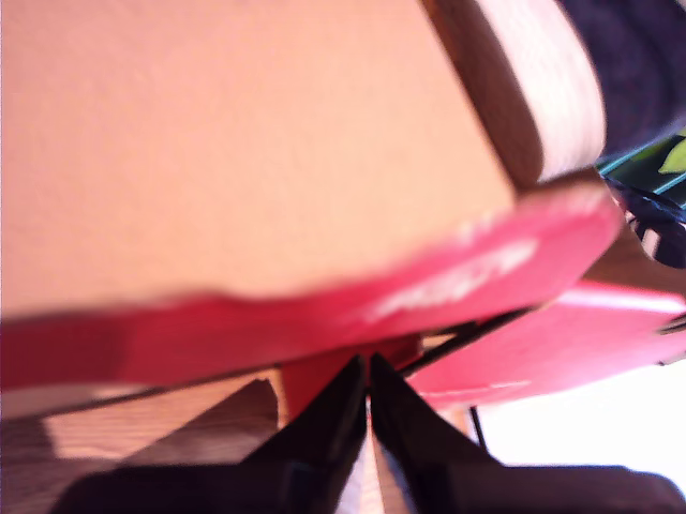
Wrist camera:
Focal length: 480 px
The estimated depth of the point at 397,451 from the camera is 87 mm.
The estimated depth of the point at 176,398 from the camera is 167 mm.
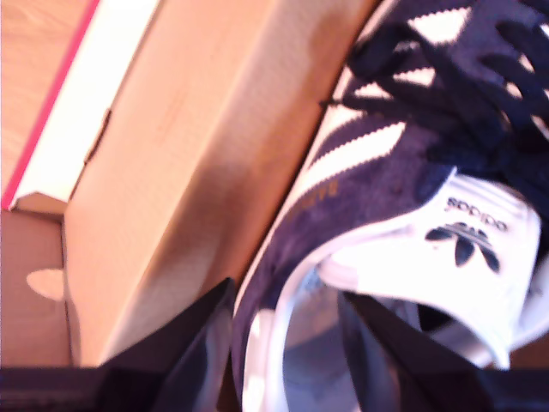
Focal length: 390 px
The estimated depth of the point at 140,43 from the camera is 297 mm.
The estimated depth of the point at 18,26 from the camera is 379 mm.
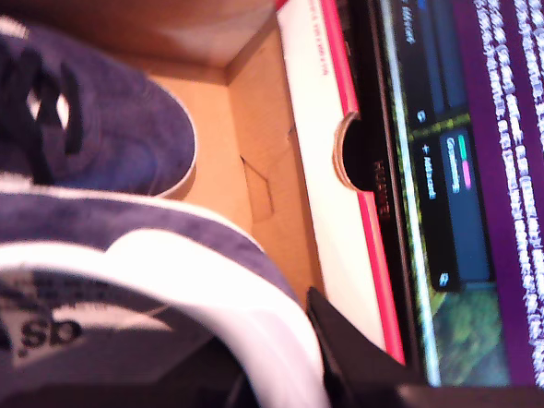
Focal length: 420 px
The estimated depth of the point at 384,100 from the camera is 221 mm.
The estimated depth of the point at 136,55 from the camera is 274 mm.
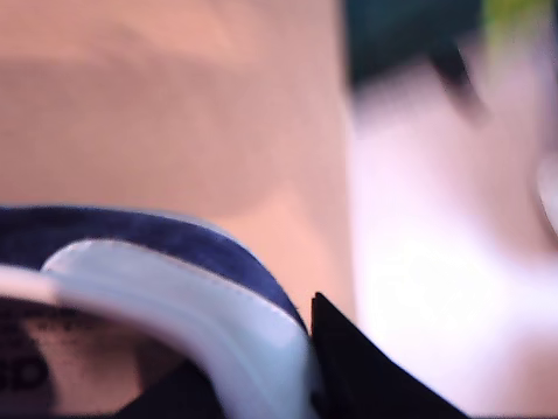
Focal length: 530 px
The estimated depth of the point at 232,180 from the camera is 328 mm.
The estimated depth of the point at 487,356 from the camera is 421 mm.
